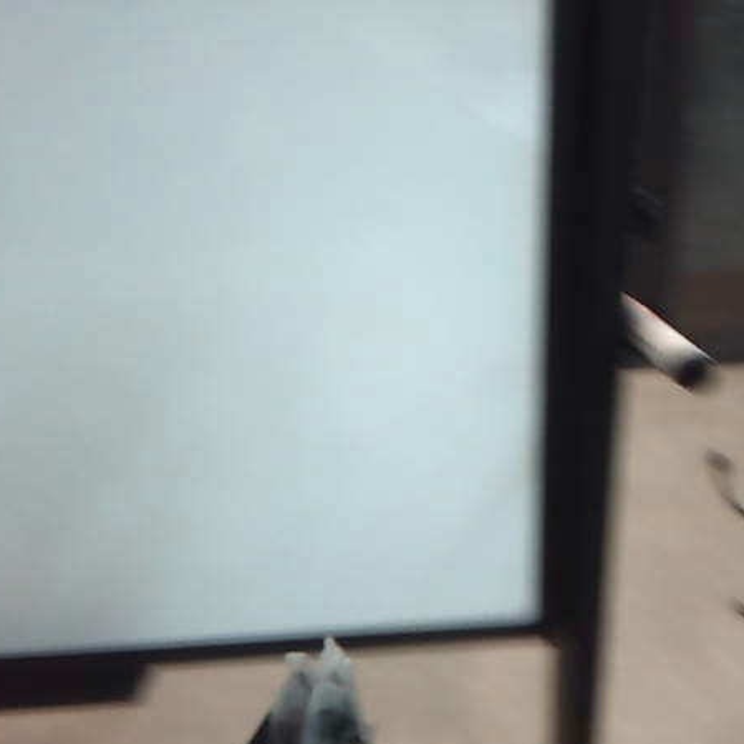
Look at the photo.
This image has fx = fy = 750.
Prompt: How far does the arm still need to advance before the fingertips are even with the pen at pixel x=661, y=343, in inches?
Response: Estimated 8.3 inches.

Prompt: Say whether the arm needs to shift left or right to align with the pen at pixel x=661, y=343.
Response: Right.

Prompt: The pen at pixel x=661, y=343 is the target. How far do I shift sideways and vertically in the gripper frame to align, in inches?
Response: Go 4.5 inches right and 2.3 inches down.

